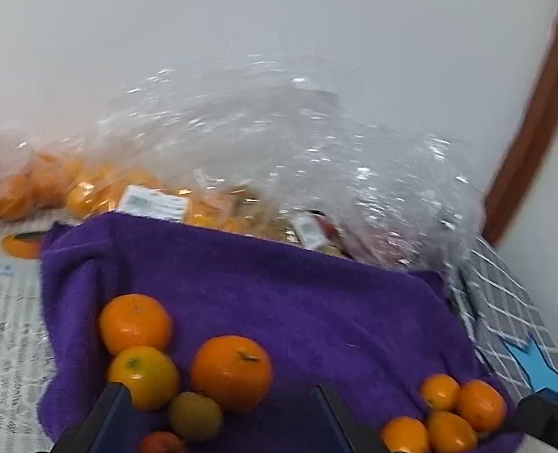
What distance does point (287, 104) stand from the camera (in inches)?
15.96

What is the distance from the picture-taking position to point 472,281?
40.6 cm

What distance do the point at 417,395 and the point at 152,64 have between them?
38.9cm

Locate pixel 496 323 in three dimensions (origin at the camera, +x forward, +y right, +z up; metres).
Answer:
(0.403, 0.286, -0.108)

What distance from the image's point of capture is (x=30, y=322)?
174 millimetres

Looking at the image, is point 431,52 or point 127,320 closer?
point 127,320

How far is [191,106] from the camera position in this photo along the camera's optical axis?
0.356 metres

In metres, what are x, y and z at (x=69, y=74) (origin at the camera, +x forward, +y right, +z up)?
(0.307, -0.201, 0.167)

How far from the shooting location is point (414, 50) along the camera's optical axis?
0.455 m

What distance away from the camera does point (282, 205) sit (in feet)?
1.215

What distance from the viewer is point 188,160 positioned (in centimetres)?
35.2

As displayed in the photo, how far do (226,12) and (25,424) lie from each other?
399 mm

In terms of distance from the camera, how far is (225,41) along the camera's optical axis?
0.362 meters

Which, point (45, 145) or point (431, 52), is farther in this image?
point (431, 52)

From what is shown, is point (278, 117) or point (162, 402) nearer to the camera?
point (162, 402)

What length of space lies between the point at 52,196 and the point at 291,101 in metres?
0.274

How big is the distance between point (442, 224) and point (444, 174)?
5.9cm
